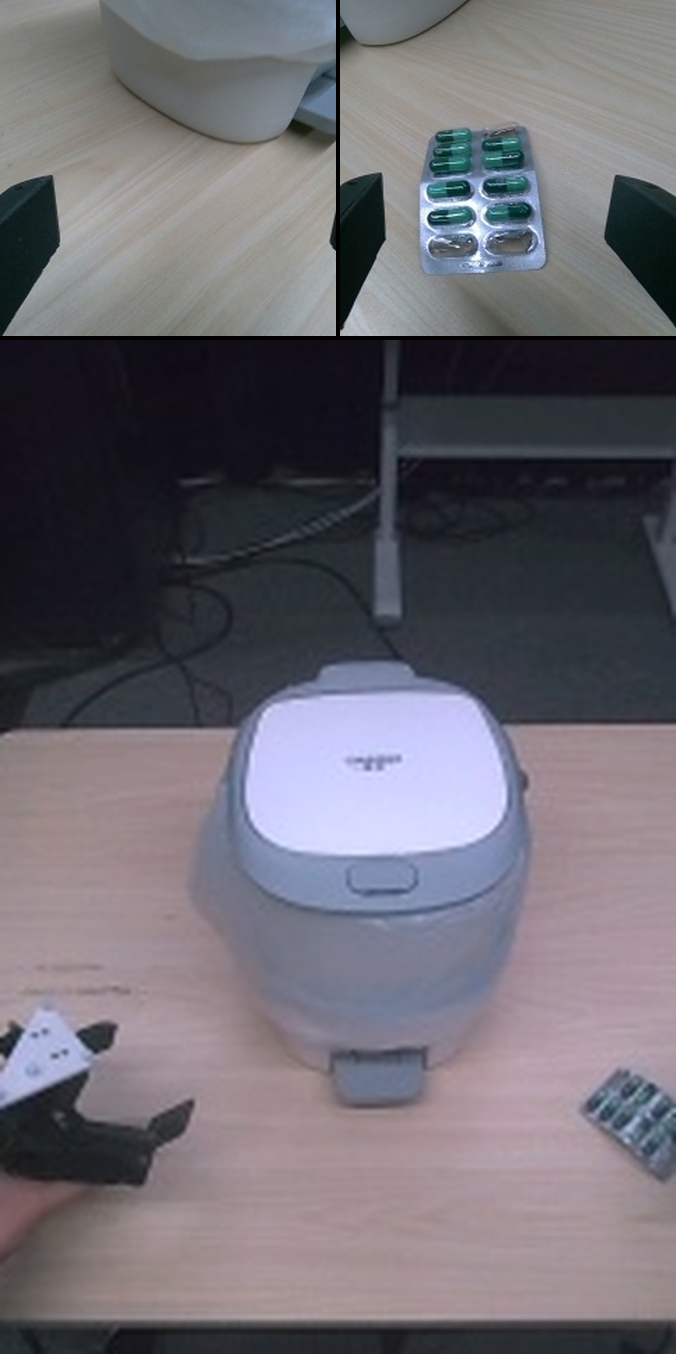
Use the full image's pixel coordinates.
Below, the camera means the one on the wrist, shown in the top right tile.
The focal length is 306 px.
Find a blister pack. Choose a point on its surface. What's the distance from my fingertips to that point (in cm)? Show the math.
Where the fingertips would meet: pixel (489, 185), depth ≈ 11.2 cm
Blister pack: pixel (481, 200), depth ≈ 14.4 cm
Ahead = object depth - fingertip depth = 14.4 - 11.2 = 3.2 cm
Right of the fingertips ≈ -0.1 cm
Down from the fingertips ≈ 0.9 cm
Distance = sqrt(ahead^2 + right^2 + down^2) = sqrt(3.2^2 + (-0.1)^2 + 0.9^2) = 3.3 cm
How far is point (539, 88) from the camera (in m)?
0.19
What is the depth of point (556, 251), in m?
0.14
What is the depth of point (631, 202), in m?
0.09
